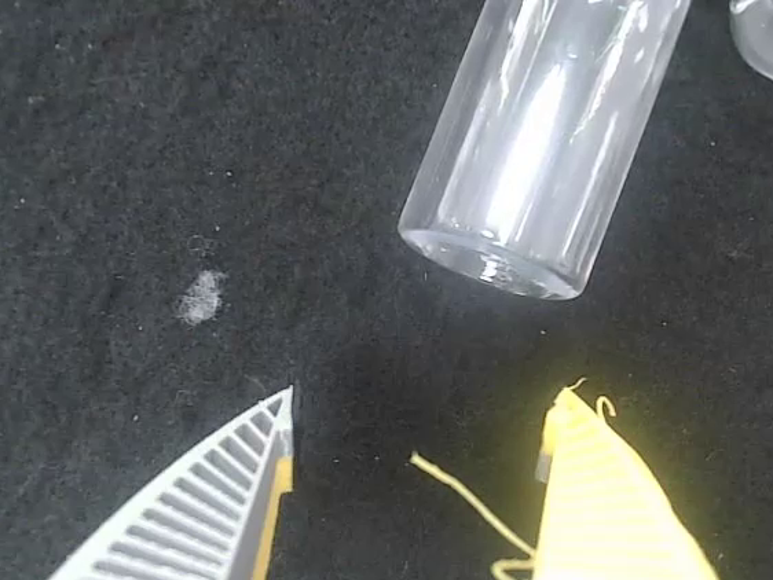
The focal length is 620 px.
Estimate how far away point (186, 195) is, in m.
0.15
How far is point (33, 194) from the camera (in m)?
0.14
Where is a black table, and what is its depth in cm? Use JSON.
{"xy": [112, 164], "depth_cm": 14.7}
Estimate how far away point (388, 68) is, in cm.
15.6
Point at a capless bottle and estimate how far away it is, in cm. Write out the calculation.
Location: (535, 153)
Opposite edges: (450, 90), (633, 159)
Size in pixels = √((633 − 450)² + (159 − 90)²) = 196 px
Actual size ≈ 4.2 cm
Depth = focal length × actual size / size in pixels = 620 × 4.2 / 196 = 13.3 cm
